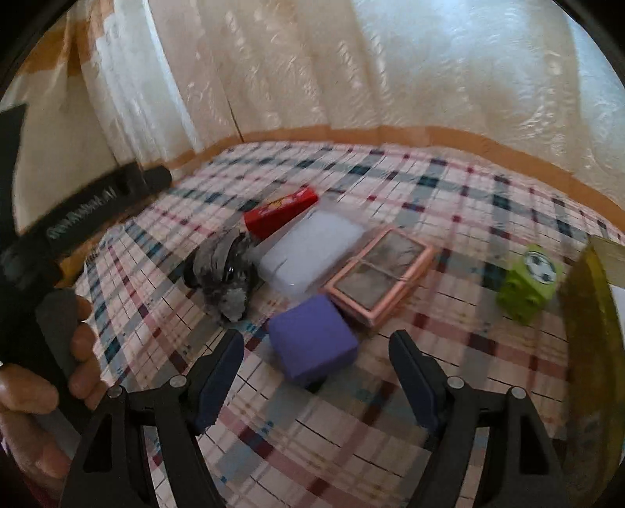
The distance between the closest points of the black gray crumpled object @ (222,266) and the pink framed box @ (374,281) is 5 cm.
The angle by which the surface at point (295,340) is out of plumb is 85 degrees.
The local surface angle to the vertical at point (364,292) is 88 degrees.
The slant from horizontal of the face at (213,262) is 26 degrees.
